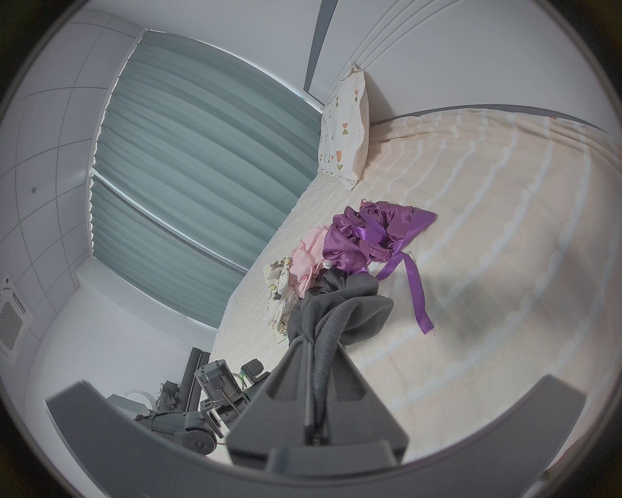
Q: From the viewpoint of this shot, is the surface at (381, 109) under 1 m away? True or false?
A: True.
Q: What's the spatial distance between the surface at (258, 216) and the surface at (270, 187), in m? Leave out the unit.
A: 0.322
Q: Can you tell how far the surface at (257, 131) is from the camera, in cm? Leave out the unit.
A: 122.6
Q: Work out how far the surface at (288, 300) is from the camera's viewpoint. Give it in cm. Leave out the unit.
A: 40.0
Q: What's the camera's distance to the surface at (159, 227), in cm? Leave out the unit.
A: 153.6
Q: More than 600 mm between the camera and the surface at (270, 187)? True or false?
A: True.
